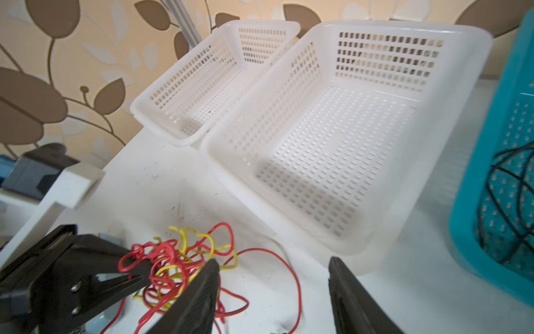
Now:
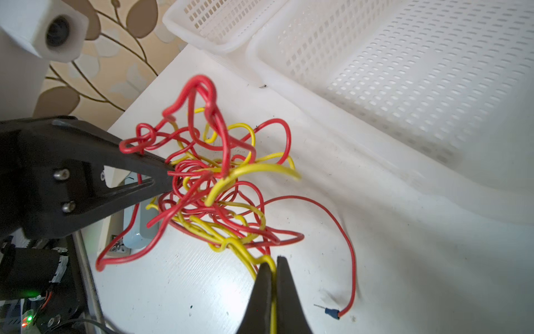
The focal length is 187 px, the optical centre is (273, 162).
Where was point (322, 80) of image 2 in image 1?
[266, 154]
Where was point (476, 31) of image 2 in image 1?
[363, 117]
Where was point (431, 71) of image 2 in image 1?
[338, 146]
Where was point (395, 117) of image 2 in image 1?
[317, 183]
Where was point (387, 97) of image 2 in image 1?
[311, 167]
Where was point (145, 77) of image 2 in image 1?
[111, 147]
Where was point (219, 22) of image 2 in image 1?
[182, 102]
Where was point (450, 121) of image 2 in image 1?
[352, 185]
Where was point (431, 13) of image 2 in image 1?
[337, 102]
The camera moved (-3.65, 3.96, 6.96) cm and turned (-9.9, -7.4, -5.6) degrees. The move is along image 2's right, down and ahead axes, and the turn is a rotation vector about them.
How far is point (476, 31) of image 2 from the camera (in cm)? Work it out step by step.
Match in image 1: (363, 117)
Lens distortion: small, but non-square pixels can throw off triangulation
Depth ≈ 23.5 cm
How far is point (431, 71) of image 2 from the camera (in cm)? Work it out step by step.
Match in image 1: (338, 146)
Lens distortion: small
Corrected for the turn = (338, 146) rotated by (9.9, 7.4, 5.6) degrees = (372, 119)
Shift in x = 372 − 431 = -59 px
Pixels from centre = 372 − 273 = 99 px
Depth = (focal length × move right − pixels from centre × move ahead) / shift = (187 × (-3.65) − 99 × 6.96) / (-59) = (-682.55 − 689.04) / (-59) = -1371.59 / (-59) = 23.2 cm
